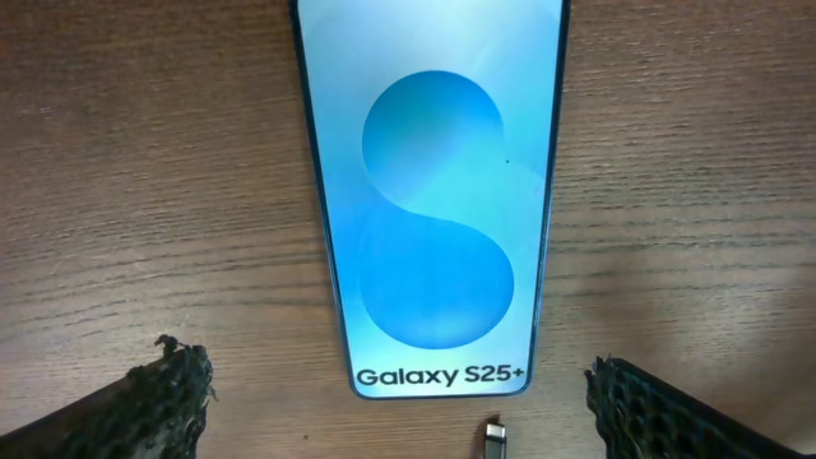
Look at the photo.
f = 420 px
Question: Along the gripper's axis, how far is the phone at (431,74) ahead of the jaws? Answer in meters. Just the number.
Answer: 0.056

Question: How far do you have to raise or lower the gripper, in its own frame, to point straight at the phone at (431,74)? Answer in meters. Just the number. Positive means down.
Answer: -0.060

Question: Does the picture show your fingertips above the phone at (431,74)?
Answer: no

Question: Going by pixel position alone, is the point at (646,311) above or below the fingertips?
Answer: above

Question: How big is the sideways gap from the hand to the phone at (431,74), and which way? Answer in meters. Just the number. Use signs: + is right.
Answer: 0.007

